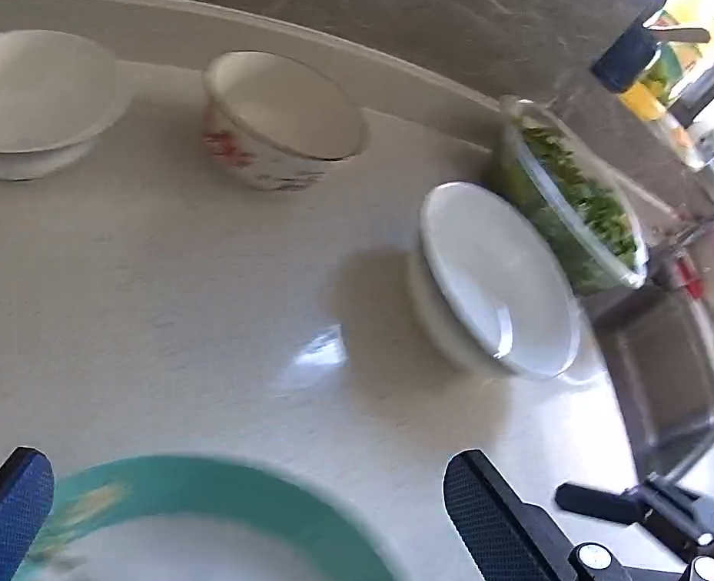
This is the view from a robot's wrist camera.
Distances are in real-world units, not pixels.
distance from point (360,512) to point (323,460) is roughly 0.04 m
Between point (24,357) and point (375,431), the greater distance from the camera belongs to point (375,431).
From the lens, point (332,484) is about 0.24 m away.
Going straight from point (74,7) to point (64,75) covers 0.09 m.
Relative to the camera, point (323,460) sits at a depth of 0.24 m.
Point (64,75) sits 0.24 m from the camera.
Seen from the camera, point (360,512) lies at a depth of 0.24 m.
The picture puts point (74,7) at a depth of 0.27 m.
